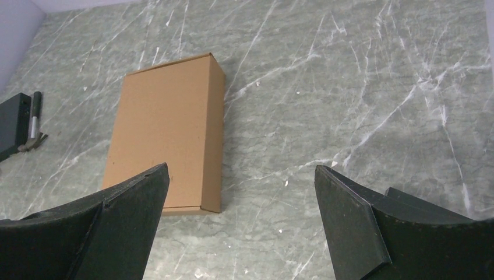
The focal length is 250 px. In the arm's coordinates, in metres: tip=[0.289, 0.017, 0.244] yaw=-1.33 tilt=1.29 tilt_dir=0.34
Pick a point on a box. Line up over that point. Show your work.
Box: at (169, 121)
Where the gripper would land: (298, 214)
Offset right in the image ≈ -0.188 m
Offset up in the image ≈ 0.143 m
Image right, in the arm's axes = (cos(yaw), sin(yaw)) = (cos(-1.33), sin(-1.33)) = (0.238, -0.971)
Image up, in the arm's axes = (-sin(yaw), cos(yaw)) = (0.971, 0.238)
Move = offset right * image right + offset up * image up = -0.188 * (0.238, -0.971) + 0.143 * (0.971, 0.238) = (0.094, 0.217) m
Goal = tip + move = (0.289, 0.017) + (0.094, 0.217) = (0.383, 0.234) m
Distance to move = sqrt(0.094^2 + 0.217^2) = 0.236 m
Lined up to begin with (within 0.02 m)? 0.236 >= 0.02, so no
